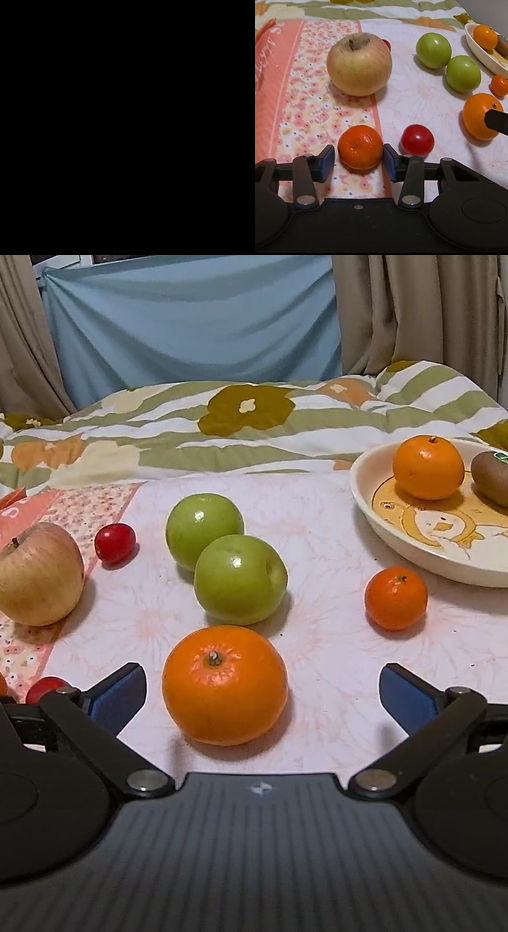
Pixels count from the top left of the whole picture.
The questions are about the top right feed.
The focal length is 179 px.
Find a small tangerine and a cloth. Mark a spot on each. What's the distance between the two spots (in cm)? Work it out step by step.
Small tangerine: pixel (360, 147), depth ≈ 13.7 cm
Cloth: pixel (421, 95), depth ≈ 22.0 cm
Gap in the image plane ≈ 9.2 cm
Depth gap = 22.0 − 13.7 = 8.3 cm
Distance = √(gap in the image plane² + depth gap²) = √(9.2² + 8.3²) = 12.4 cm
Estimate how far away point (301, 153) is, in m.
0.164
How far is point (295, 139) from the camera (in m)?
0.173
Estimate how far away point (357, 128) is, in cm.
14.7
